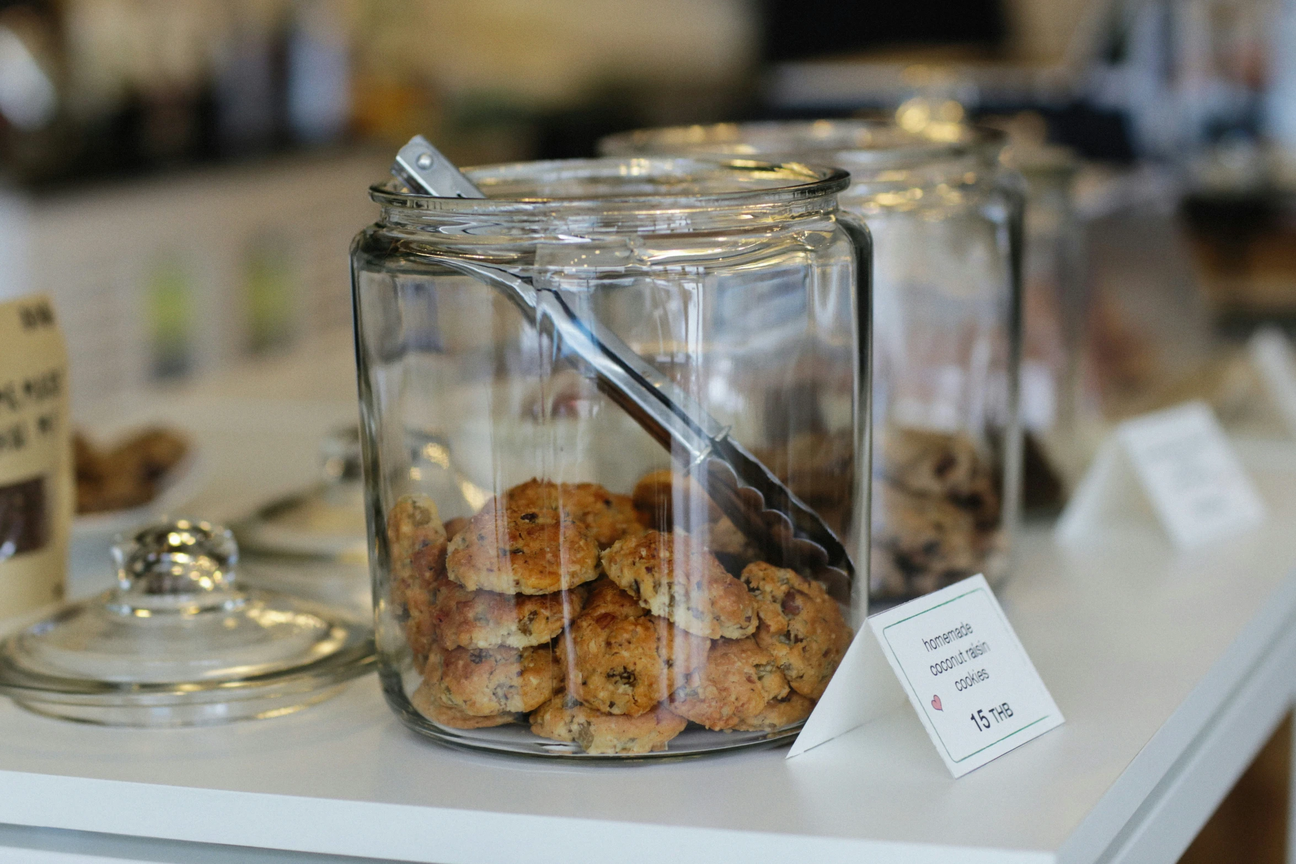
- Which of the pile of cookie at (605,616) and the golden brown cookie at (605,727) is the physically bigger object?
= pile of cookie
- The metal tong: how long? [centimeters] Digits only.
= 22.2
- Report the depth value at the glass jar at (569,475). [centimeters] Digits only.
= 80.1
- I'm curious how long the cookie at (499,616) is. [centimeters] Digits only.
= 5.9
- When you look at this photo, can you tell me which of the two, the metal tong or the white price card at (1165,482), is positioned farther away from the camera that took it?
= white price card
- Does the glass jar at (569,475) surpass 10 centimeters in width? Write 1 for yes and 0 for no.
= 1
